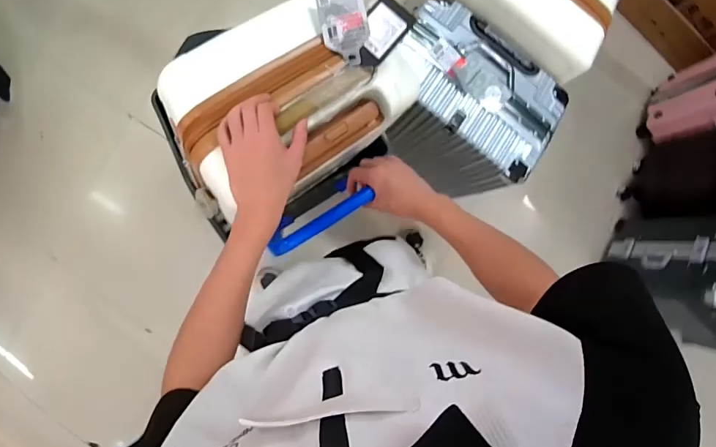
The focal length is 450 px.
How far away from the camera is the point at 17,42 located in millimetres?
1419

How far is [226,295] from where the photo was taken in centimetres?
47.5

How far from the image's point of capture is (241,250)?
0.49 meters

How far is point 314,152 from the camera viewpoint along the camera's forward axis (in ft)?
1.96

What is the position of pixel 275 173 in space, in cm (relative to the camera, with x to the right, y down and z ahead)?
(-9.7, -5.9, 52.6)

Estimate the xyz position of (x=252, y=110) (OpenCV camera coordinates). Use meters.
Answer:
(-0.128, -0.139, 0.530)

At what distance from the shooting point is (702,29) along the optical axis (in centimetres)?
170.1

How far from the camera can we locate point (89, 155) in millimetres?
1494

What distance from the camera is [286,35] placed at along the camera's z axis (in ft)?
1.97

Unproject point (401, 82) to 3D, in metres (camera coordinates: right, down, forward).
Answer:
(0.069, -0.209, 0.651)

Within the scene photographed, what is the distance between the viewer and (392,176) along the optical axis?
670 millimetres

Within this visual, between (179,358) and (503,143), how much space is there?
0.79 m

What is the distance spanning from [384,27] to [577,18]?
2.085 ft

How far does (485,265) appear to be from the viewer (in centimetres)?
49.7

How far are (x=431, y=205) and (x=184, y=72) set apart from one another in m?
0.39

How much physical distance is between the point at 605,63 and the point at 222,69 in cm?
212.7

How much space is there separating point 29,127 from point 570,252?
2440 millimetres
